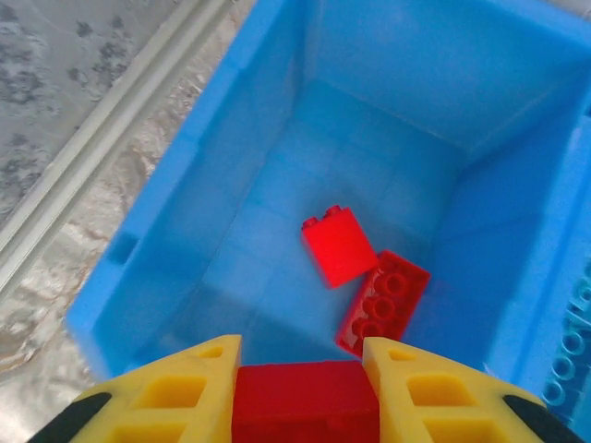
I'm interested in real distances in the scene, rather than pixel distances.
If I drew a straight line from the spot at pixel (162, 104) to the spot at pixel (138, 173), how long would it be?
about 5.3 centimetres
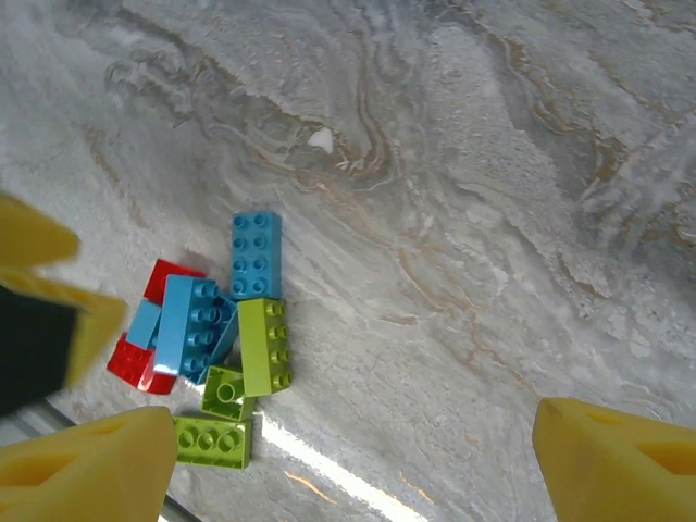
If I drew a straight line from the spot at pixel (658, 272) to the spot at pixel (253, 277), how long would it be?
about 26.5 centimetres
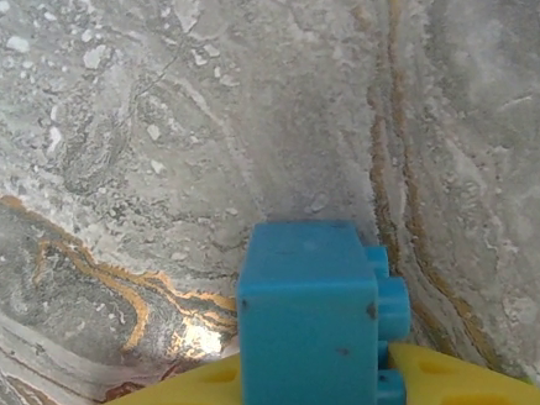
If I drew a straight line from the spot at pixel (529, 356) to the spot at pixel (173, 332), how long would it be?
about 7.5 centimetres
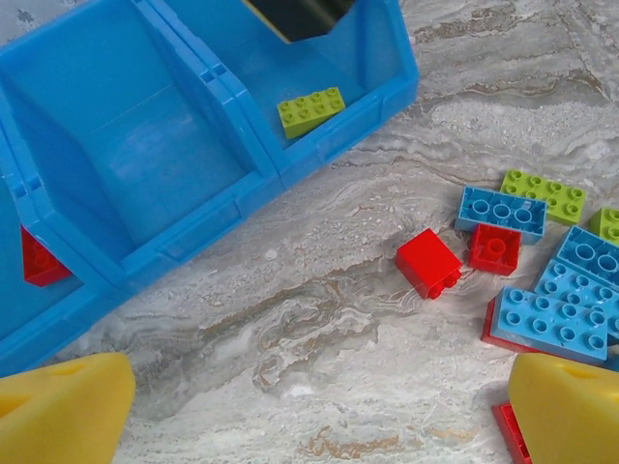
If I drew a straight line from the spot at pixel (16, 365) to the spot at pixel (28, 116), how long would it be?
about 20.8 centimetres
